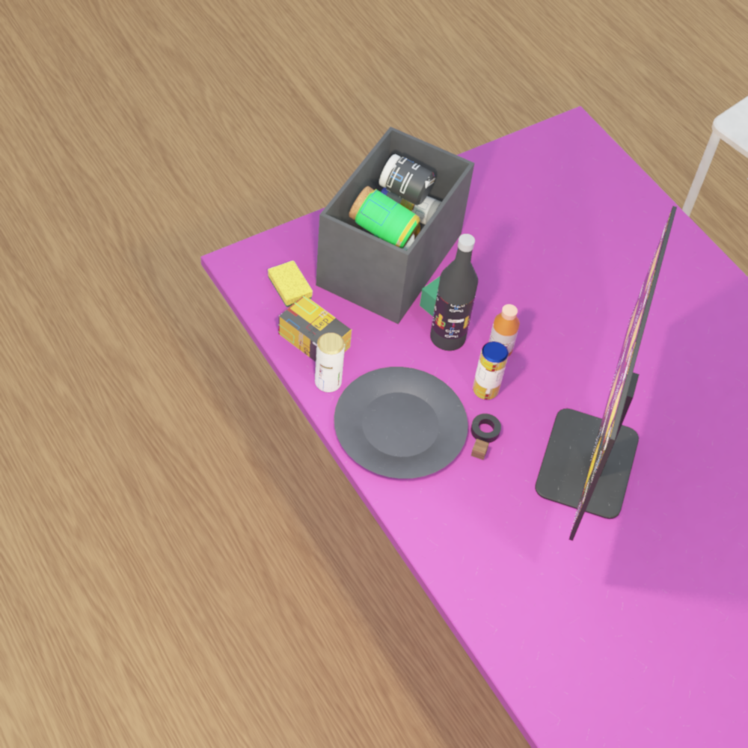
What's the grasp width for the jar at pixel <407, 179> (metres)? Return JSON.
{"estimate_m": 0.10}
